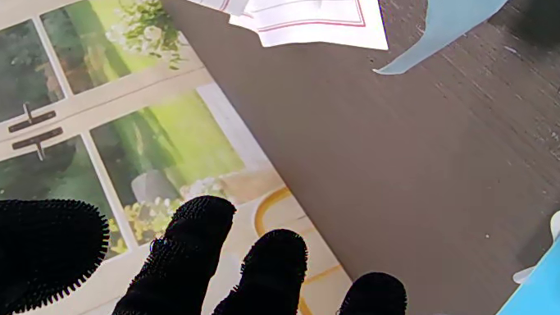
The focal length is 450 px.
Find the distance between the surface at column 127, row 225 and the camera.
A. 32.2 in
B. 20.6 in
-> B.
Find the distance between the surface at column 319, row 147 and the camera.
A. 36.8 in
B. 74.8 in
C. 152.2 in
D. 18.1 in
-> D.
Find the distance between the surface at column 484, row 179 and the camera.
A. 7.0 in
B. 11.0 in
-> B.
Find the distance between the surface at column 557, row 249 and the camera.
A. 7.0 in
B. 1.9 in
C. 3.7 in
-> A.
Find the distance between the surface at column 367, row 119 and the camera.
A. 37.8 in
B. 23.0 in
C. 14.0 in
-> C.
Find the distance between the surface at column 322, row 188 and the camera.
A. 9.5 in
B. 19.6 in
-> B.
